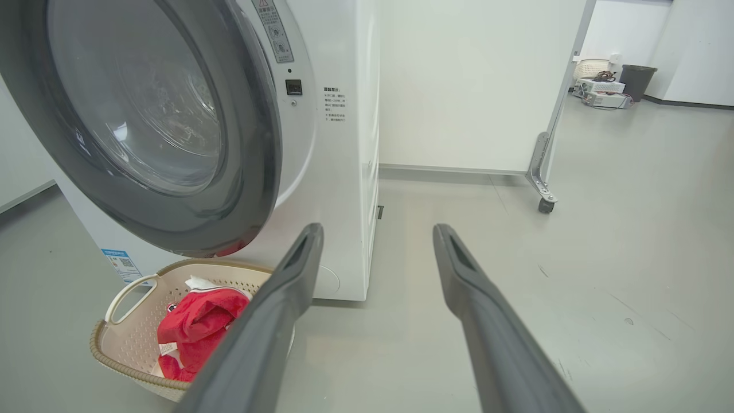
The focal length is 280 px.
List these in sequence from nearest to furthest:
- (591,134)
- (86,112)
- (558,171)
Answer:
1. (86,112)
2. (558,171)
3. (591,134)

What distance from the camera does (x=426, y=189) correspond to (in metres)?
1.12

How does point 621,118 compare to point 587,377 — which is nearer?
point 587,377

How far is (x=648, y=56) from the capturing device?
2.43 metres

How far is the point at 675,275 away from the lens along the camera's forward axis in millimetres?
695

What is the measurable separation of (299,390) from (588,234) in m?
0.93

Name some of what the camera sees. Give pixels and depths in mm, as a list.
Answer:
- bin [636, 77]: 2360 mm

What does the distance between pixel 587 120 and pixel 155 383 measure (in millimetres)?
2633

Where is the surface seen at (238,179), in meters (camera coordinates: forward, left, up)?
(0.357, 0.164, 0.063)

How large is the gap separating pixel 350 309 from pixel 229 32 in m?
0.55

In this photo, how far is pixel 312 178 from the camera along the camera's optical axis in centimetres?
45.5

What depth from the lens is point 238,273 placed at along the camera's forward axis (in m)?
0.56

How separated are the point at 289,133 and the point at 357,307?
40.8 cm

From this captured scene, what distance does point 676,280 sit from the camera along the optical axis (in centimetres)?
68.2

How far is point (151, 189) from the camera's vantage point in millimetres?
473

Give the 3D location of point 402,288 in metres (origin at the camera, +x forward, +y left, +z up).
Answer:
(0.695, -0.089, -0.148)

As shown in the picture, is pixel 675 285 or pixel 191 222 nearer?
pixel 191 222

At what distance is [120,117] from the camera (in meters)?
0.46
